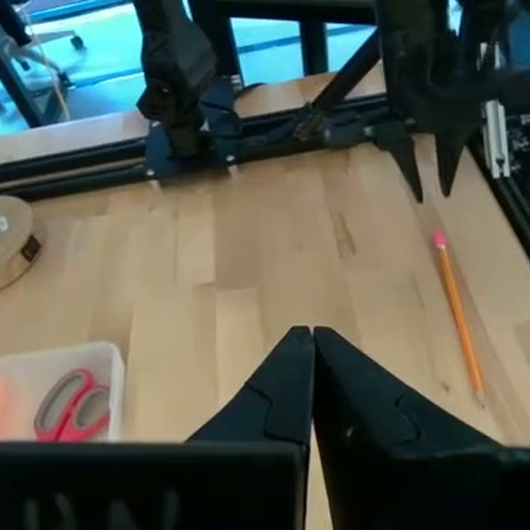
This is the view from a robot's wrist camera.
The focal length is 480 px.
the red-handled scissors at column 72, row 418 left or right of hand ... Left.
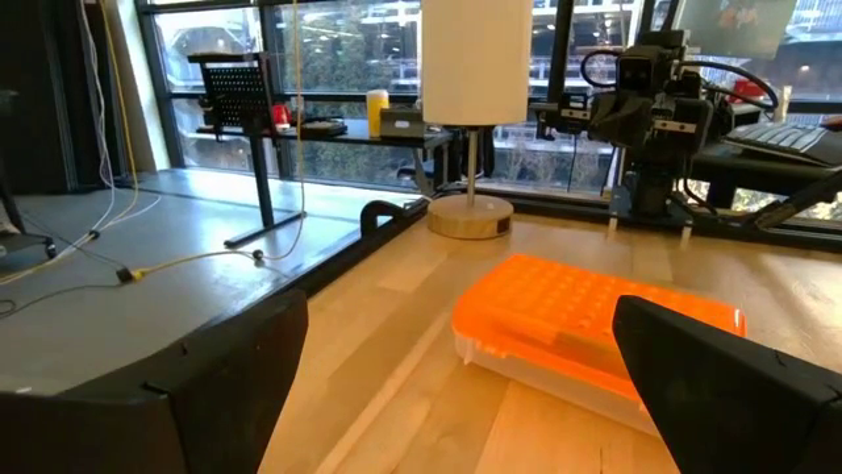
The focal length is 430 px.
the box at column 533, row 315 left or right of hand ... Right.
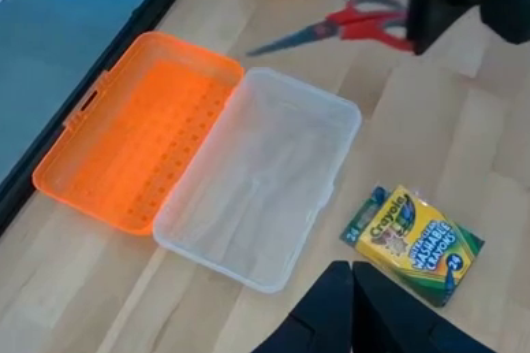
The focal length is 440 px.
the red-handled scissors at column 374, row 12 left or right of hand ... Right.
